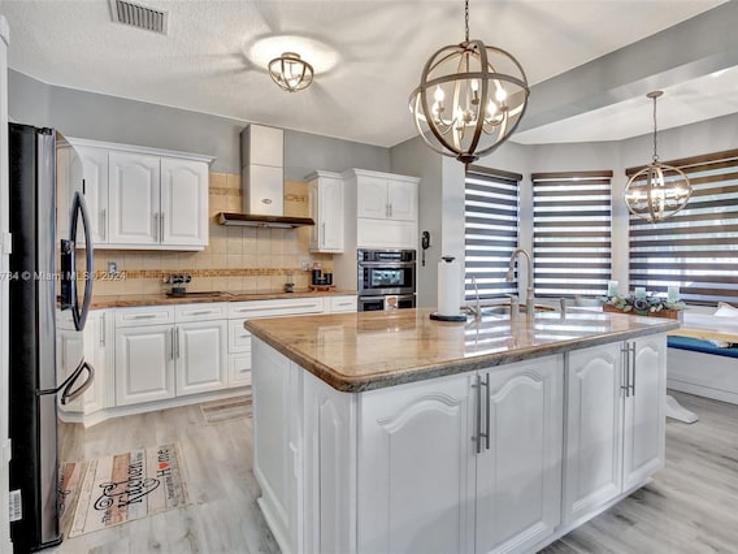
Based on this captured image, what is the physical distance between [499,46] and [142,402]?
150 inches

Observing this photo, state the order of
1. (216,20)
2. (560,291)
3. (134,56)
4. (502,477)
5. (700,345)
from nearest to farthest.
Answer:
(502,477) → (216,20) → (134,56) → (700,345) → (560,291)

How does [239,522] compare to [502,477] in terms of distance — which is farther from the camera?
[239,522]

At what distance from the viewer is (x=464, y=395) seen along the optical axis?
134cm

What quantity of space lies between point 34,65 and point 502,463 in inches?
160

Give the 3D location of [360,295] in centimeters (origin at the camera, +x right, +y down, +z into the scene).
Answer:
(-9, 20, 428)

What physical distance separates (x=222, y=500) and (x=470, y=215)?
3974 mm

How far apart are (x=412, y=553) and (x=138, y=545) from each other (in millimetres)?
1288

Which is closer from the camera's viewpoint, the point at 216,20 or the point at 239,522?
the point at 239,522

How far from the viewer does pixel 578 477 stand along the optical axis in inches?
67.6

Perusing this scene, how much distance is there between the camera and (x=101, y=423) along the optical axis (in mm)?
3068

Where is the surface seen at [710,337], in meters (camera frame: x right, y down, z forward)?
(2.39, 0.42, 2.74)

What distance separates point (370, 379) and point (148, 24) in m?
2.71

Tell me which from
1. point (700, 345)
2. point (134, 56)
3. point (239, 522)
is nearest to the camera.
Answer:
point (239, 522)

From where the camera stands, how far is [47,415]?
1.73 meters

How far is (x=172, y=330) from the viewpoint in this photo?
3331 mm

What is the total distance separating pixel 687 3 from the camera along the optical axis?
87.4 inches

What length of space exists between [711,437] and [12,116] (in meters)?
5.65

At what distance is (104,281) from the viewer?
3550 mm

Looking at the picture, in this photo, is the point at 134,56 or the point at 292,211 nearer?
the point at 134,56

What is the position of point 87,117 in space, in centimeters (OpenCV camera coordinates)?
(-244, -138, 349)

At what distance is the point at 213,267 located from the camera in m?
4.04

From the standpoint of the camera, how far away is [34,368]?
1668 millimetres
